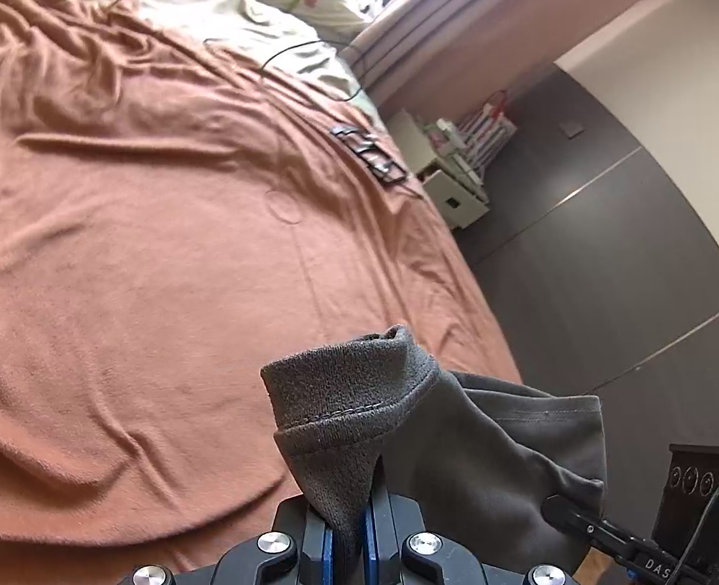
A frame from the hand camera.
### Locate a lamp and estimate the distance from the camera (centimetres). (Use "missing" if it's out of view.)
missing

